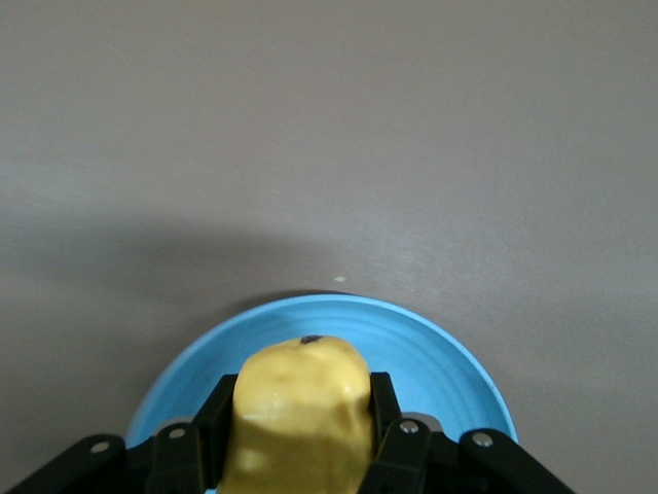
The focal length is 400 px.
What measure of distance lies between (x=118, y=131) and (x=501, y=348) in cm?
24.0

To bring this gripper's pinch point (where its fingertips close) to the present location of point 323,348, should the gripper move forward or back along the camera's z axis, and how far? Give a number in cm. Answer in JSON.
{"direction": "back", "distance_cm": 2.1}

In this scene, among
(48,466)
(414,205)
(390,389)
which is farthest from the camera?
(414,205)

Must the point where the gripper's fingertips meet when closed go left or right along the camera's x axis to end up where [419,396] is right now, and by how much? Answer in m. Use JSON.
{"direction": "right", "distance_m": 0.057}

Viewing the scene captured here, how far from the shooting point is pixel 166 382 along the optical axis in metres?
0.19

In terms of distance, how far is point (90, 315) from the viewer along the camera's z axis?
207mm

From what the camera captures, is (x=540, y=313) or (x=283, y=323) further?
(x=540, y=313)

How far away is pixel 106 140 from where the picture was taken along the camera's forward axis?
0.21 metres

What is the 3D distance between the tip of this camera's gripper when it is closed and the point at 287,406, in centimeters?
4.0

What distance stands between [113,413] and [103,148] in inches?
5.50

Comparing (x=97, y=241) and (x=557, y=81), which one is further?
(x=557, y=81)

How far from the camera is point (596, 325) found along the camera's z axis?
227mm

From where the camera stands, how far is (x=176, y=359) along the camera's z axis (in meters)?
0.19

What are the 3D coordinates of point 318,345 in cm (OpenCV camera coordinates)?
(-0.5, 3.5, 14.5)

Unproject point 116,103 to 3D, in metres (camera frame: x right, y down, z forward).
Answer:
(-0.115, -0.078, 0.211)

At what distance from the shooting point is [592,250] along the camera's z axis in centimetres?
22.8

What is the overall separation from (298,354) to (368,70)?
16.2cm

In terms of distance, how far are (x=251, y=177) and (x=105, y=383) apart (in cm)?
13.3

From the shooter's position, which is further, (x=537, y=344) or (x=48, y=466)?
(x=537, y=344)

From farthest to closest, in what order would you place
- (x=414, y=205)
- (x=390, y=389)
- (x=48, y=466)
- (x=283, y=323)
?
(x=414, y=205), (x=283, y=323), (x=390, y=389), (x=48, y=466)

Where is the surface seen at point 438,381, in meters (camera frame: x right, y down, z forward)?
(0.055, 0.069, 0.205)

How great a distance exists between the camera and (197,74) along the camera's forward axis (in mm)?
214

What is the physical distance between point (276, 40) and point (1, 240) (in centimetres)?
17.9

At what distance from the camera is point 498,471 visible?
0.09 m

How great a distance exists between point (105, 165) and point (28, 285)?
7.4 cm

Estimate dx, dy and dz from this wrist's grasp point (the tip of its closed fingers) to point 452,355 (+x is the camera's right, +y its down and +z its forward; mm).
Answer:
(72, -6, 37)

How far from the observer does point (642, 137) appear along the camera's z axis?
0.23 meters
